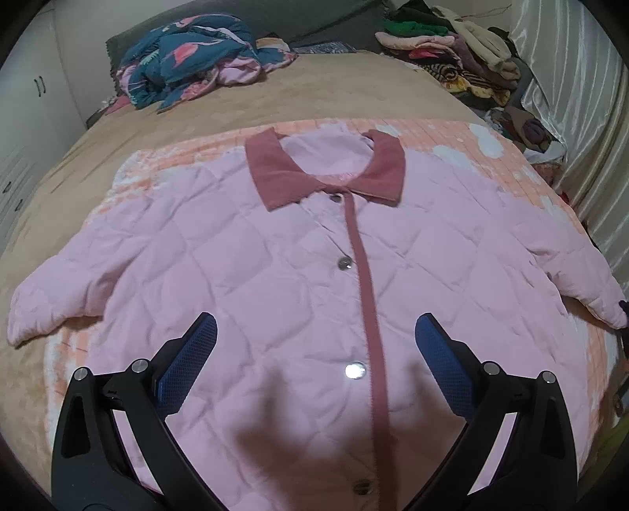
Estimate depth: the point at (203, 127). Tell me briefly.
50.4 centimeters.

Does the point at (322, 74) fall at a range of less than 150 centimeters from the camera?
Yes

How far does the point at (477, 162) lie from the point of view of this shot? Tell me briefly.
Close to 38.5 centimeters.

